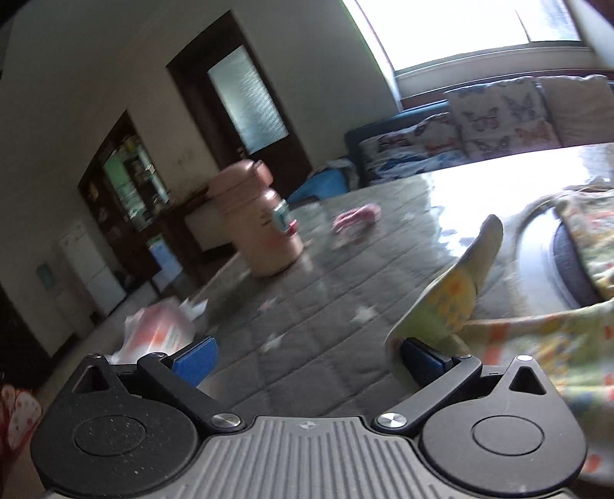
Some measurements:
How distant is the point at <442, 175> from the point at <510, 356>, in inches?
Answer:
~15.0 inches
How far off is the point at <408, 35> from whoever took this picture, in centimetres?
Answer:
~173.4 centimetres
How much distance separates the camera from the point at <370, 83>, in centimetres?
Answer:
~155.3 centimetres
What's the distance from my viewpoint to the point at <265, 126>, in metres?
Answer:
~2.330 metres
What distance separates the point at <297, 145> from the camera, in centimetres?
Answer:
~199.7 centimetres
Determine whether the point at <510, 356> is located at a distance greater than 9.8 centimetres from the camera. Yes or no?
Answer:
yes
